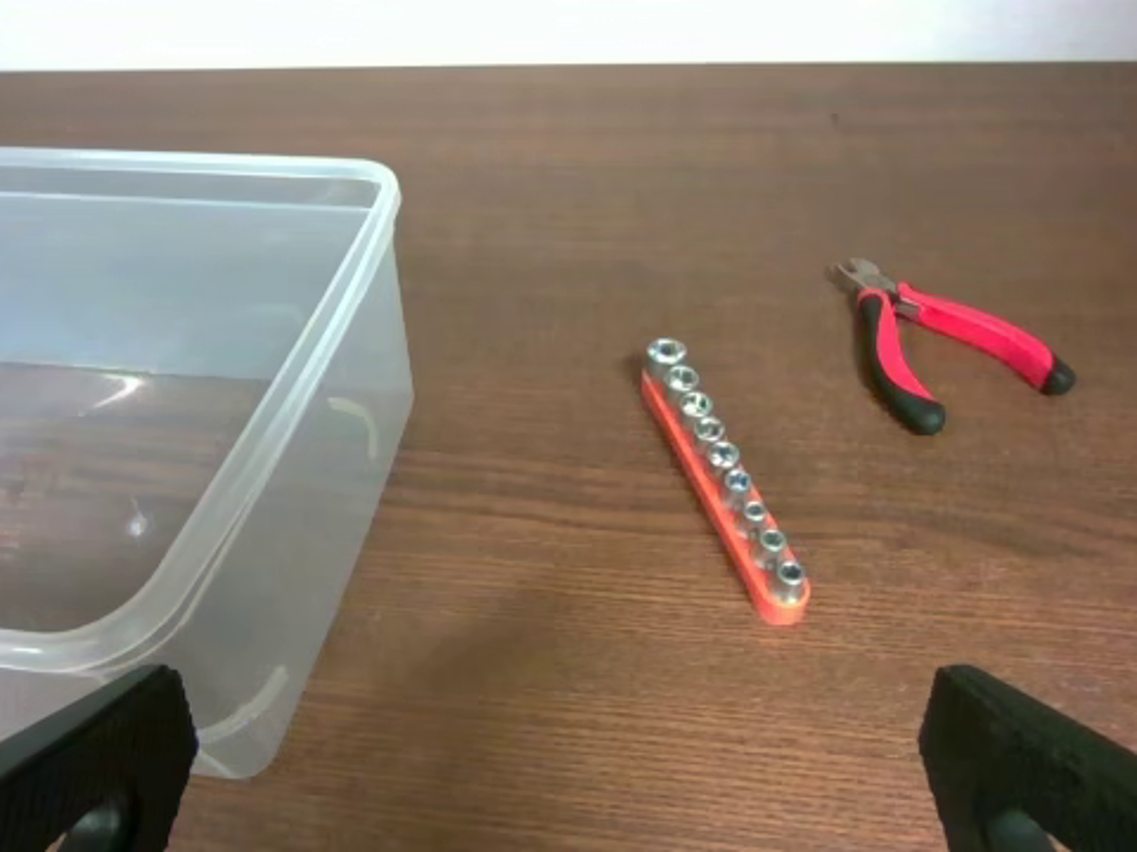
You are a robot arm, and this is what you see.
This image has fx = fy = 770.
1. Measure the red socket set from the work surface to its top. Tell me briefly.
Its top is 2.2 cm up.
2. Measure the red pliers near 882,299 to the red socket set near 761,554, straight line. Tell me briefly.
Roughly 15.4 cm in a straight line.
